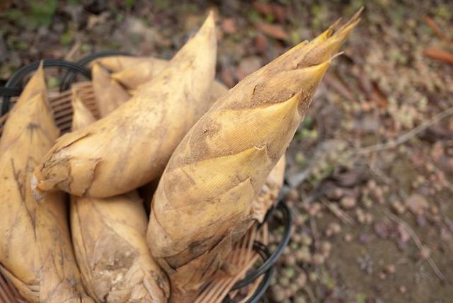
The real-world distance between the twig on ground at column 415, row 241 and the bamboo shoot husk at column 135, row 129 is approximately 50.9 cm.
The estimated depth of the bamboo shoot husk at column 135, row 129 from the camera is 61.0 cm.
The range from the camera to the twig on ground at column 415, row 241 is 93.8 cm.
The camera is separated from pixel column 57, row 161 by 58.8 cm.
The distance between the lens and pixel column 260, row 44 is 109.8 cm.
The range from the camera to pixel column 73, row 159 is 59.0 cm.
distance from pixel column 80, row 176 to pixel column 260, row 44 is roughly 57.3 cm
